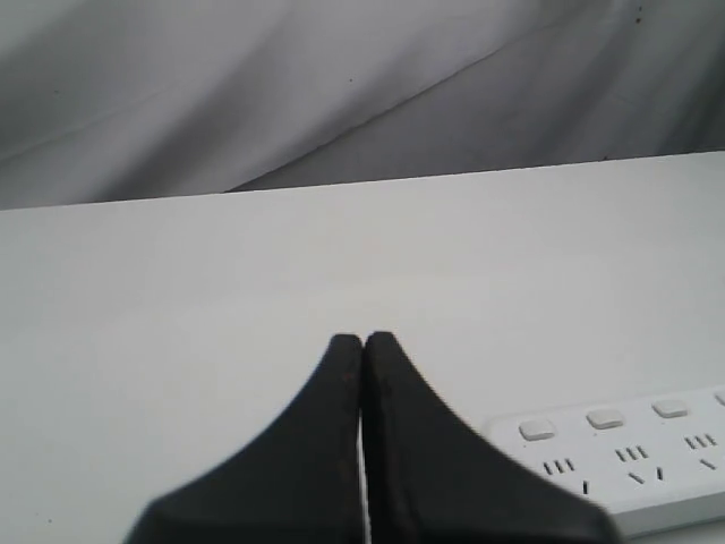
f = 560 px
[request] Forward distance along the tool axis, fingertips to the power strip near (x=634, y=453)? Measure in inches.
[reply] Looks like 5.3 inches.
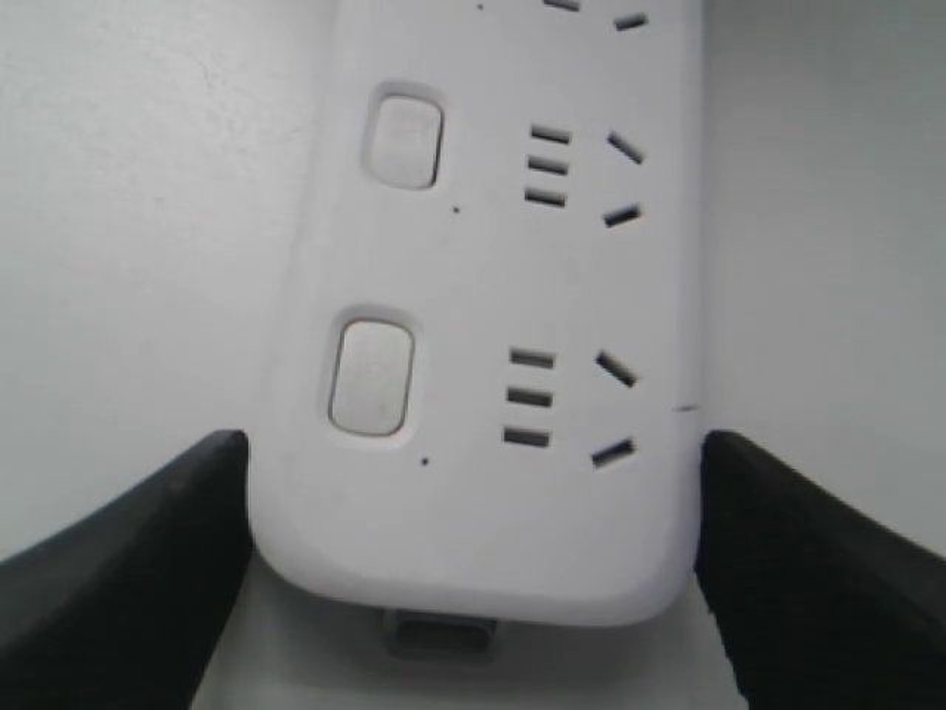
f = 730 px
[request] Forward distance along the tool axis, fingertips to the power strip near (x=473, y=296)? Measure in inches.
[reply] Looks like 0.4 inches.
